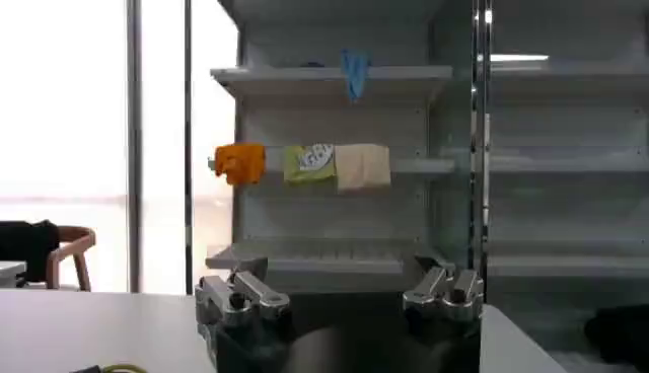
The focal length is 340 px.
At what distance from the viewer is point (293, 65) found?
1.622 metres

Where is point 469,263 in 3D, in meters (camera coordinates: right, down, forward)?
(0.454, 0.226, 1.082)

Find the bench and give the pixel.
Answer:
(101, 329)

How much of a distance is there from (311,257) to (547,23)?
130.9cm

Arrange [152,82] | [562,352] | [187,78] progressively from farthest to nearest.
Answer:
[152,82] > [562,352] > [187,78]

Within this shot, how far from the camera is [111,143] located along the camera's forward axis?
1.932 meters

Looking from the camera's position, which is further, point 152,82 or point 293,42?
point 152,82

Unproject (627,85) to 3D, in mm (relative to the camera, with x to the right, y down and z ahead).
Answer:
(1209, -434, 1348)

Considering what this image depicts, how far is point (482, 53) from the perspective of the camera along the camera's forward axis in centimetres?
104.1

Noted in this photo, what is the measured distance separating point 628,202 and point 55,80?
3.042 meters

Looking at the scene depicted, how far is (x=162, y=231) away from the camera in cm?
189.2

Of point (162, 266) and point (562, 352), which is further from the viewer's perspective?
point (162, 266)

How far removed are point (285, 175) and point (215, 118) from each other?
0.842m

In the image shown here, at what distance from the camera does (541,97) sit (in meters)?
1.433

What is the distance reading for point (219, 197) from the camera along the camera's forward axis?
5.975 ft

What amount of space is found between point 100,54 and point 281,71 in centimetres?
136.6

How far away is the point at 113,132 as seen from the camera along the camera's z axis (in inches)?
75.91

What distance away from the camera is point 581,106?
148.4 cm
